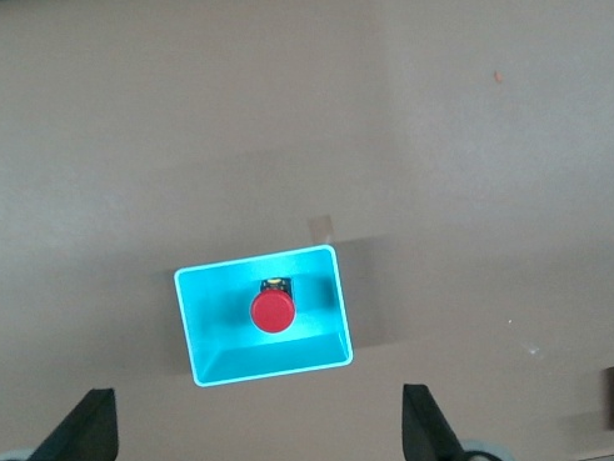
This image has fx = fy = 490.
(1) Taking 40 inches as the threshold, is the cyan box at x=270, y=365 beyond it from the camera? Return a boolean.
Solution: False
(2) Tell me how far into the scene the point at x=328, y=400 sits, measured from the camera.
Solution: 50.3 centimetres.
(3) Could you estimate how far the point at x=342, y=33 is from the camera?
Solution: 47.2 centimetres.
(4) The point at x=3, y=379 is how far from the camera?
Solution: 50.6 centimetres.
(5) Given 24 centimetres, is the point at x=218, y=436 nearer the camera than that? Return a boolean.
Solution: False
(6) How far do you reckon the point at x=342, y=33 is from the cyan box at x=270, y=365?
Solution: 32.7 centimetres.
